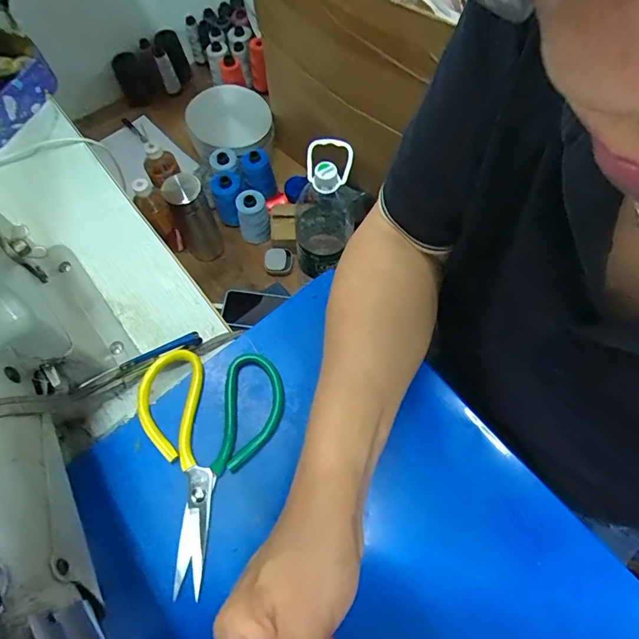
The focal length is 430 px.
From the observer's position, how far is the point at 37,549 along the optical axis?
8.68 inches

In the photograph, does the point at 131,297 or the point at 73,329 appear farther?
the point at 131,297

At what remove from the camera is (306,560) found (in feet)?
0.720

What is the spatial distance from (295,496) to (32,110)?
0.558 m

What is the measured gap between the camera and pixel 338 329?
1.069 feet

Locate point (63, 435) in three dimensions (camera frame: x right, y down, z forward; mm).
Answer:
(-221, 100, 371)

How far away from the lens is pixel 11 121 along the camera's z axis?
0.504 m

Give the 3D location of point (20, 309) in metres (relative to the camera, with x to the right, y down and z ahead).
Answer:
(-0.199, -0.007, 0.286)

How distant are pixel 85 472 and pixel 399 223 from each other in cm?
32.5

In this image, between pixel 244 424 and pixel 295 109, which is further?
pixel 295 109

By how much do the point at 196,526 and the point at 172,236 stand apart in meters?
0.673

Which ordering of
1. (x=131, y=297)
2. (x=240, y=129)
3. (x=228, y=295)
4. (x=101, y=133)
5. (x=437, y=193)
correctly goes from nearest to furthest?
(x=437, y=193) < (x=131, y=297) < (x=228, y=295) < (x=240, y=129) < (x=101, y=133)

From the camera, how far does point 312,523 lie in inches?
9.13

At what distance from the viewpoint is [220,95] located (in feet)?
3.153

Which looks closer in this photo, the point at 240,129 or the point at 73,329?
the point at 73,329

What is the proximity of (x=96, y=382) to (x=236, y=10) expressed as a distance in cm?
98.2

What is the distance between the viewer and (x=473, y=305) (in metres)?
0.356

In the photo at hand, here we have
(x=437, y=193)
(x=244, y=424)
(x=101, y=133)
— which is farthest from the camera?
(x=101, y=133)

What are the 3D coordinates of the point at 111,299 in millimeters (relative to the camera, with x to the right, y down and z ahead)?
(-218, -21, 447)

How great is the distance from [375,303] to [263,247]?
650mm

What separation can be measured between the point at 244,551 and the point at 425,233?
0.957 feet

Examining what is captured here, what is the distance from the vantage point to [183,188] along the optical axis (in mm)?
739

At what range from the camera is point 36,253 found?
0.339 m
